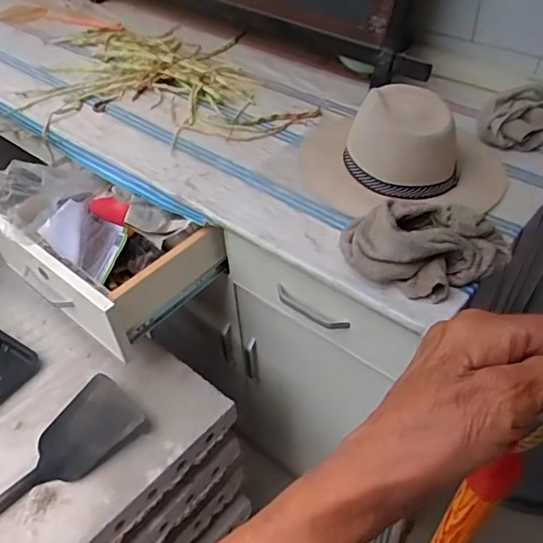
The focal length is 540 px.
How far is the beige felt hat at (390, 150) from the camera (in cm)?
89.5
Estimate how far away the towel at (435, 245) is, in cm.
72.1
